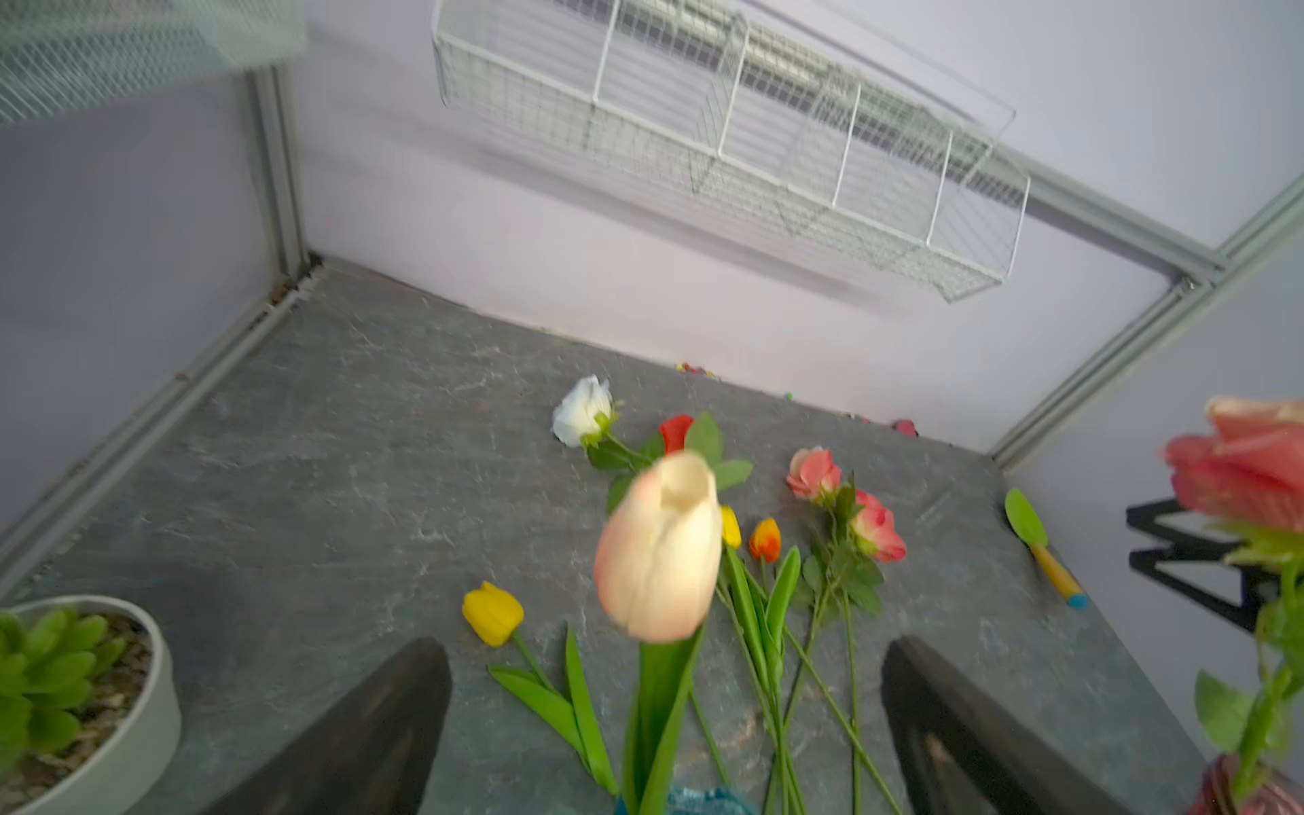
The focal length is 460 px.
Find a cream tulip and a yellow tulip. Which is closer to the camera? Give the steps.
Cream tulip: at (659, 547), depth ≈ 10.5 cm
Yellow tulip: at (491, 609), depth ≈ 34.5 cm
Comparison: 10.5 < 34.5
Closer: cream tulip
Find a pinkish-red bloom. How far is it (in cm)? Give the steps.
Location: (812, 471)
Opposite edges: (789, 487), (832, 461)
Size in pixels = √((832 − 789)² + (487 − 461)²) = 50 px
Physical size ≈ 6.0 cm
Depth = focal length × physical size ÷ size in pixels = 460 × 6.0 ÷ 50 = 55.2 cm
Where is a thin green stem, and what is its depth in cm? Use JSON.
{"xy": [518, 640], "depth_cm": 35.1}
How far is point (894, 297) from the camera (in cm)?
68.0
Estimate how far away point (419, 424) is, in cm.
47.0
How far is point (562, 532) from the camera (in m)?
0.44
